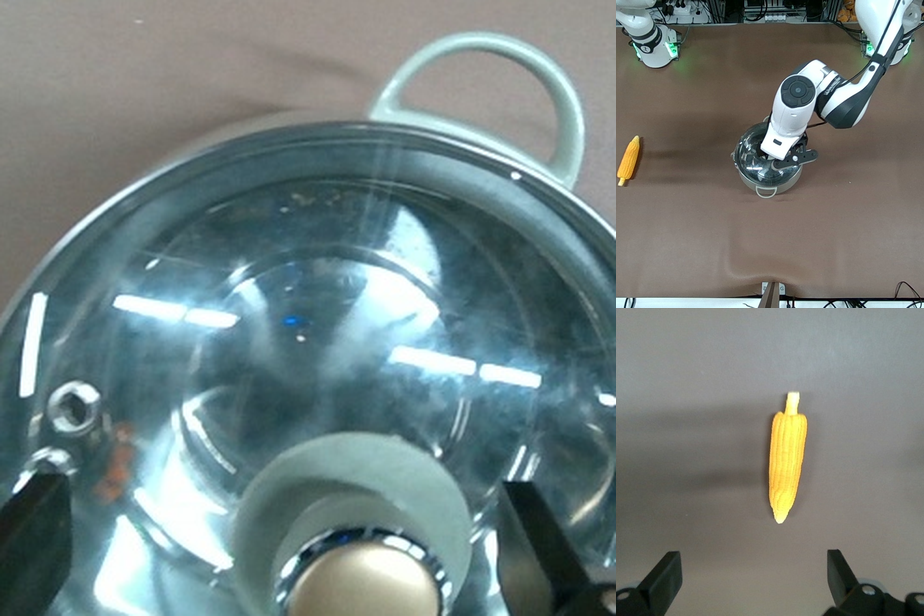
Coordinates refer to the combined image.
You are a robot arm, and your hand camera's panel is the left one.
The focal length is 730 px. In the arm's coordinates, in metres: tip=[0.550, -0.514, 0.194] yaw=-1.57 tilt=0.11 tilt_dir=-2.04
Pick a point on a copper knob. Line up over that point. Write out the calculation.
Copper knob: at (370, 605)
Going straight down, the gripper lands at: (281, 459)
Gap right in the picture ≈ 0.019 m
Gap up in the picture ≈ -0.026 m
Picture right, in the arm's axes = (cos(yaw), sin(yaw)) = (cos(-1.57), sin(-1.57)) = (0.001, -1.000)
Picture up, in the arm's axes = (-sin(yaw), cos(yaw)) = (1.000, 0.001)
Move = gap right × picture right + gap up × picture up = 0.019 × (0.001, -1.000) + (-0.026) × (1.000, 0.001) = (-0.026, -0.019) m
Target = tip + move = (0.550, -0.514) + (-0.026, -0.019) = (0.524, -0.533) m
Length of the move = √((-0.026)² + (-0.019)²) = 0.032 m
Already lined up (within 0.02 m)? 0.032 ≥ 0.02, so no
